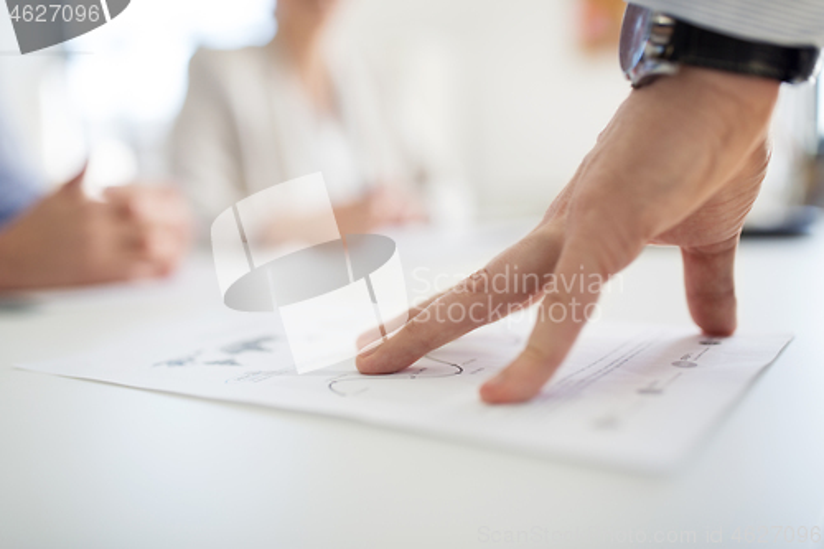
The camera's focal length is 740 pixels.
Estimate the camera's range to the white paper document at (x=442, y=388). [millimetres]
Roughly 275 mm
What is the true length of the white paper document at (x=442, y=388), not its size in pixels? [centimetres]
Roughly 27.0 cm
